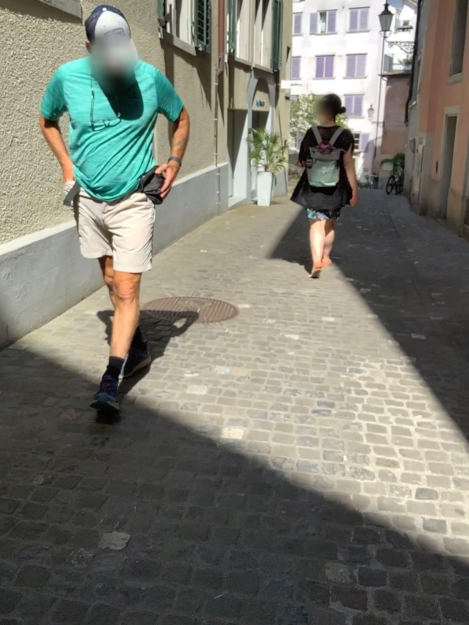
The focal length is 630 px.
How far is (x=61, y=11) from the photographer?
4.08 meters

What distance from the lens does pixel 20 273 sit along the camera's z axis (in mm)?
3710

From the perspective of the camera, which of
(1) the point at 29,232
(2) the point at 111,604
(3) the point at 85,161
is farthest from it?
(1) the point at 29,232

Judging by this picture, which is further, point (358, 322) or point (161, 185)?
point (358, 322)

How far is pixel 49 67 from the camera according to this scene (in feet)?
12.9

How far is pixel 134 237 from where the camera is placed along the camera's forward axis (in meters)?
3.06

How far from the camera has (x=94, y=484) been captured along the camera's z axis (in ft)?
7.68

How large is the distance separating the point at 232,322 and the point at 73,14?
236 centimetres

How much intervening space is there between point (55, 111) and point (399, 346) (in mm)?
2427

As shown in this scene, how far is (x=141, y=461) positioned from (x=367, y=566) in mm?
972

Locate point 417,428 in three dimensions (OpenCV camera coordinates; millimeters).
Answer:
(840, 534, 2900)

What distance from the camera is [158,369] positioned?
11.2 feet

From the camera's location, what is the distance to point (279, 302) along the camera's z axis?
4762 millimetres

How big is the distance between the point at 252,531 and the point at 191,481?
0.37 meters

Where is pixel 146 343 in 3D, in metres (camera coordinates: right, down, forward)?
(-0.52, 0.18, 3.75)

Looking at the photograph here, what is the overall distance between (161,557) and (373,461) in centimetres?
102

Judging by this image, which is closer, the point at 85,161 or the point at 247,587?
the point at 247,587

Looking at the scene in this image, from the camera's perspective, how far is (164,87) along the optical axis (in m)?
2.89

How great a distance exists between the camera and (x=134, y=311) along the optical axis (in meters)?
3.28

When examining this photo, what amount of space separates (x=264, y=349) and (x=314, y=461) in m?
1.28

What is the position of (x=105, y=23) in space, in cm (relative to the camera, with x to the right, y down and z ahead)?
(-54, -121, 260)

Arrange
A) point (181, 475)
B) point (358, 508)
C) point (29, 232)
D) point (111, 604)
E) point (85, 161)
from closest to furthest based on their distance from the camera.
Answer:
point (111, 604) → point (358, 508) → point (181, 475) → point (85, 161) → point (29, 232)
